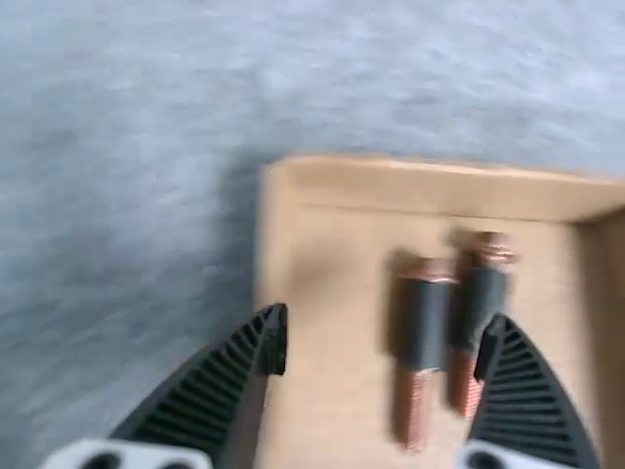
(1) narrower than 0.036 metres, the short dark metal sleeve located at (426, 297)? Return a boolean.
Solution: True
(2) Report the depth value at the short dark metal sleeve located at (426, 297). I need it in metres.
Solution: 0.170 metres
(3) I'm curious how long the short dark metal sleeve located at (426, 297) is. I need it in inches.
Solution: 1.3 inches
